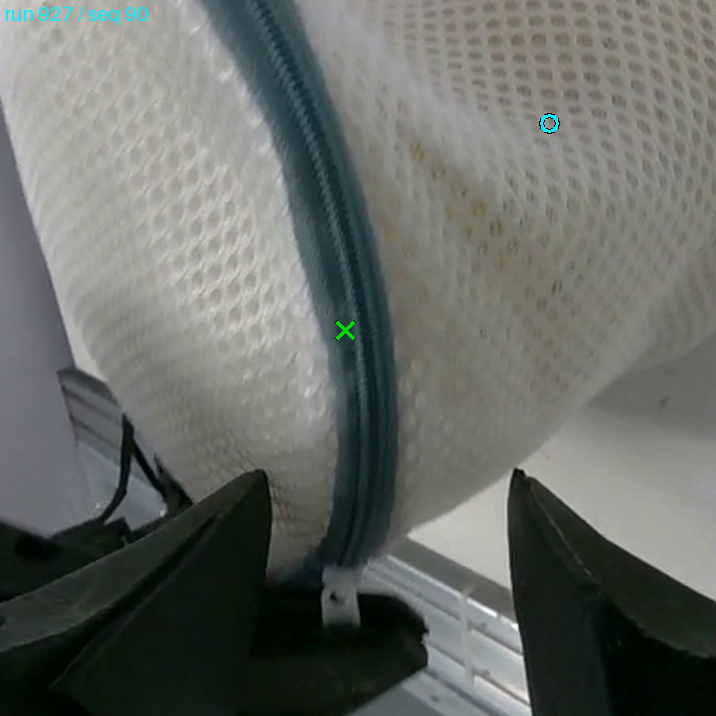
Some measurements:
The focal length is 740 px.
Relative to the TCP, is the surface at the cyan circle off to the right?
yes
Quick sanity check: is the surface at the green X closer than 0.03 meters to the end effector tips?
no
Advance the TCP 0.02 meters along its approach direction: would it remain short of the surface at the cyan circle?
yes
